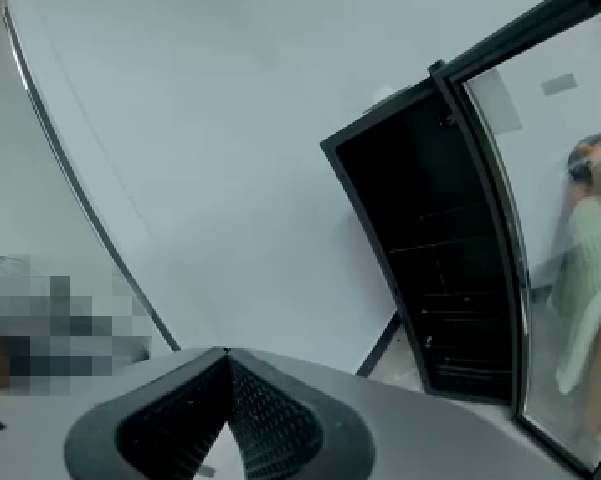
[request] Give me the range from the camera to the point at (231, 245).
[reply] 873 mm
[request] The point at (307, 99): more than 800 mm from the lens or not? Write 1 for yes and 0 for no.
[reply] 1
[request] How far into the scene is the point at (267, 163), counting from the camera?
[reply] 1036 mm
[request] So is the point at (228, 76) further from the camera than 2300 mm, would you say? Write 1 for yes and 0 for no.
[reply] 0
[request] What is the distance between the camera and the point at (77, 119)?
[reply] 570 mm
